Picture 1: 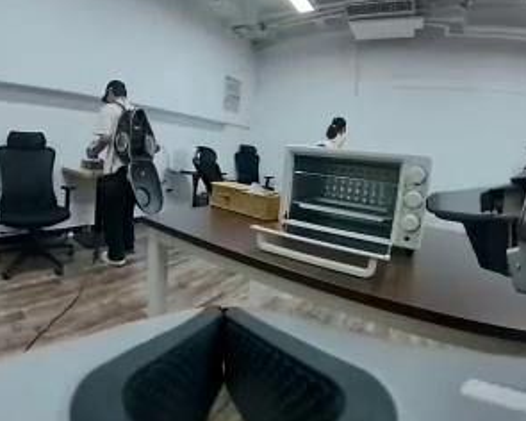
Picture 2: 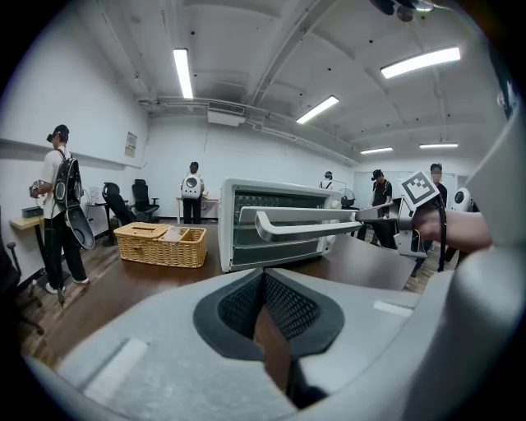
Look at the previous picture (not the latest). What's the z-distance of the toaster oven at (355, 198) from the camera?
3.2 feet

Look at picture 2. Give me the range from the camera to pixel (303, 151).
13.7 feet

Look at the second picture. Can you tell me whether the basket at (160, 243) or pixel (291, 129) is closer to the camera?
the basket at (160, 243)

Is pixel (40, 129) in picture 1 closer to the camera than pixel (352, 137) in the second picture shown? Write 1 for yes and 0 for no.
1

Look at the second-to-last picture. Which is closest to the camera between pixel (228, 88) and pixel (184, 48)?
pixel (184, 48)

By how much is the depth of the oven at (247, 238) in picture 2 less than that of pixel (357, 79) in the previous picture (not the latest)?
11.3 feet

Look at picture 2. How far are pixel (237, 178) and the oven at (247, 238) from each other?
0.5 feet

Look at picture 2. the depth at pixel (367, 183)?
14.2 feet

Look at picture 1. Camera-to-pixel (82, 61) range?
6.5 feet

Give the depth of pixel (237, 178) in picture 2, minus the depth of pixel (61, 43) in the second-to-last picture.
-4.8 feet

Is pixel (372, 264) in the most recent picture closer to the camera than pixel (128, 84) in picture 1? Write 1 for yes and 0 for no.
1

